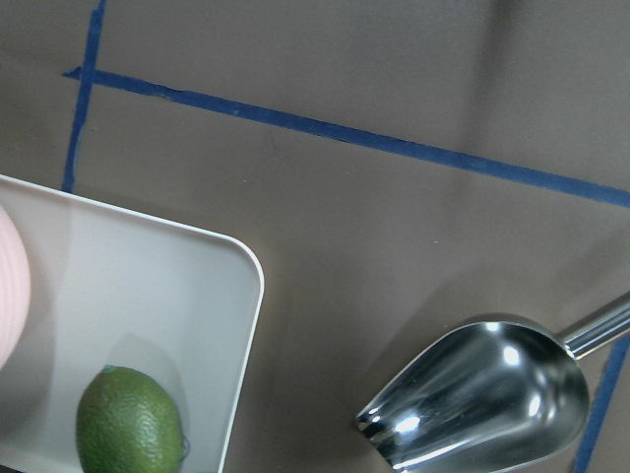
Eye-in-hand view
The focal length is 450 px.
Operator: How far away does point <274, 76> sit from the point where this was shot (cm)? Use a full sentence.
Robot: The distance between the camera and point <274, 76> comes out to 31.3 centimeters.
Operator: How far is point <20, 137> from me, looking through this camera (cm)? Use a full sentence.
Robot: The estimated depth of point <20, 137> from the camera is 34.2 centimeters.
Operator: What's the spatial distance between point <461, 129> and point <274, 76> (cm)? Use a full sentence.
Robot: In the real scene, point <461, 129> and point <274, 76> are separated by 13.1 centimeters, point to point.
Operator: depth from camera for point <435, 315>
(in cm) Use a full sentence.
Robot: Looking through the camera, point <435, 315> is about 31.6 centimeters away.
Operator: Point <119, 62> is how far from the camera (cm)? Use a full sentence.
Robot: Measured from the camera, point <119, 62> is 32.7 centimeters away.
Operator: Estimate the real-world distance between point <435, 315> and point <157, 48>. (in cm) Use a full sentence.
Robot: The Euclidean distance from point <435, 315> to point <157, 48> measures 27.1 centimeters.
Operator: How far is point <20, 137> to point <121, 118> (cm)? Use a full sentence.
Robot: The real-world distance between point <20, 137> and point <121, 118> is approximately 8.3 centimeters.
